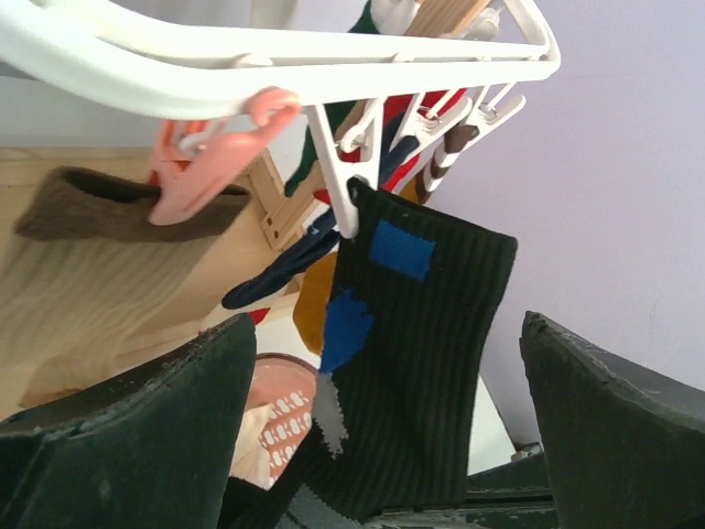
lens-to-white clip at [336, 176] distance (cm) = 18.2
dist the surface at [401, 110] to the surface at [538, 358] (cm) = 16.0
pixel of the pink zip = No pink zip in view.
